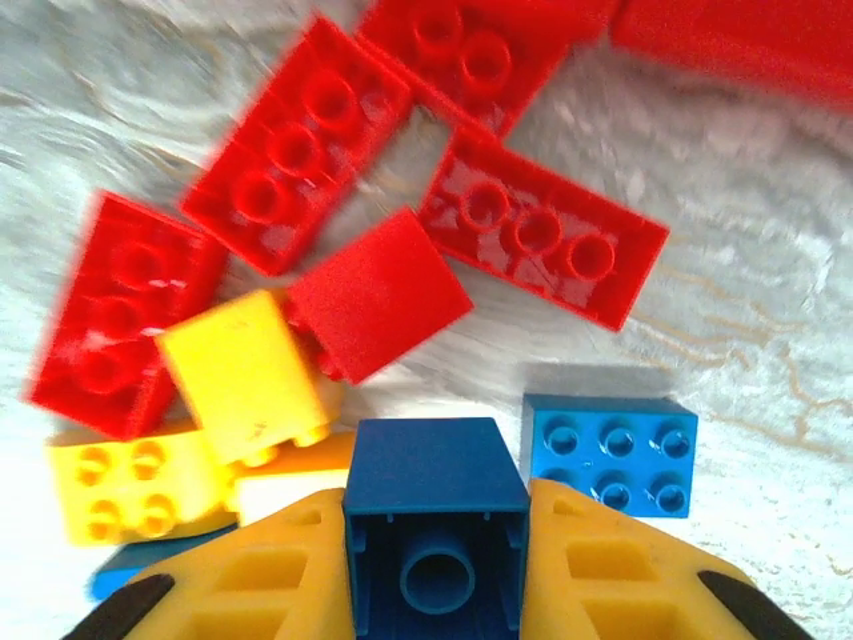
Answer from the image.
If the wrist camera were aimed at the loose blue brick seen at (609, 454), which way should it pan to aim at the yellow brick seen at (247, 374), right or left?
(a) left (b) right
a
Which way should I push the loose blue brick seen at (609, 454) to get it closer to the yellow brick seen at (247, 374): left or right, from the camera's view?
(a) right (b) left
b
